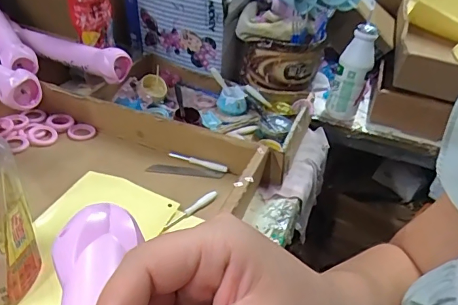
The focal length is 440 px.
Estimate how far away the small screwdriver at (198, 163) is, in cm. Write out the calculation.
Edges: (167, 155), (228, 170)
Actual size parallel to the image plane ≈ 8.2 cm
Size in pixels = √((228 - 167)² + (170 - 155)²) = 63 px
Distance from the camera = focal length × actual size / size in pixels = 440 × 8.2 / 63 = 57.3 cm
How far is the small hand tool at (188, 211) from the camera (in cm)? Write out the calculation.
Edges: (163, 228), (217, 192)
Actual size parallel to the image plane ≈ 7.3 cm
Size in pixels = √((217 - 163)² + (228 - 192)²) = 65 px
Distance from the camera = focal length × actual size / size in pixels = 440 × 7.3 / 65 = 49.4 cm
